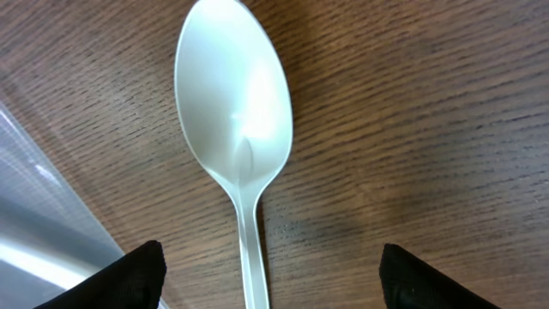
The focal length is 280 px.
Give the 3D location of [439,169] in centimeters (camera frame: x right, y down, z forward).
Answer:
(5.8, 0.6, 9.5)

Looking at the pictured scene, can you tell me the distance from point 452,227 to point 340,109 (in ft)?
0.201

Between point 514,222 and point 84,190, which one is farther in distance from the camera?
point 84,190

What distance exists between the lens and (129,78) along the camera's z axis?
102mm

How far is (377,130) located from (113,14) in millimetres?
98

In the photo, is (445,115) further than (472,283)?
No

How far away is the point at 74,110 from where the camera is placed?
11.1 centimetres

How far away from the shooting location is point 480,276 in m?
0.108

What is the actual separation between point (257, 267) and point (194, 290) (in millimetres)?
40

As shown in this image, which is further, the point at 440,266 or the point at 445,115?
the point at 440,266

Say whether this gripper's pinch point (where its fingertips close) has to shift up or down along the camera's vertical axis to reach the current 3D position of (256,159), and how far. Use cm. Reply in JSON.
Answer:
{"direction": "up", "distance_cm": 3.3}

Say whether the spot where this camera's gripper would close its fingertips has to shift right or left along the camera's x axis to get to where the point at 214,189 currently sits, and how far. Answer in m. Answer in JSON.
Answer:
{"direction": "left", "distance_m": 0.023}

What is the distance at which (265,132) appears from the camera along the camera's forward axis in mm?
91

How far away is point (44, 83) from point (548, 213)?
191mm

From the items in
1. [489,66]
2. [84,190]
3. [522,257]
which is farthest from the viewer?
[84,190]

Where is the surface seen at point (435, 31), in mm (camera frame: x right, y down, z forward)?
(48, -36, 81)

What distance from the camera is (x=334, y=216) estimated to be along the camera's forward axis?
0.109 meters

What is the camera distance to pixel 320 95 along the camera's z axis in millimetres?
93

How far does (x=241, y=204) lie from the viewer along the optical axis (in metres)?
0.105

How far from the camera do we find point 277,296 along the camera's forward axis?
12.9cm

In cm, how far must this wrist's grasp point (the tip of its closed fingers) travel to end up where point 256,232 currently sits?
2.0

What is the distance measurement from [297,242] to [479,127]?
77 millimetres

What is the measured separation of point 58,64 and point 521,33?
0.504 feet

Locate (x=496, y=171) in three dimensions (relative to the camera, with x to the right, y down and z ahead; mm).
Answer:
(75, 6, 92)

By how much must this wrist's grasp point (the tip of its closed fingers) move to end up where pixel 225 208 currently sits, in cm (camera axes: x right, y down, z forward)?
(-1.9, -1.2, 2.1)

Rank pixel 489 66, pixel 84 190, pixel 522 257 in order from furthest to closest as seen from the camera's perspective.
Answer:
1. pixel 84 190
2. pixel 522 257
3. pixel 489 66

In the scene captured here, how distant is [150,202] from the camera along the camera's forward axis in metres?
0.121
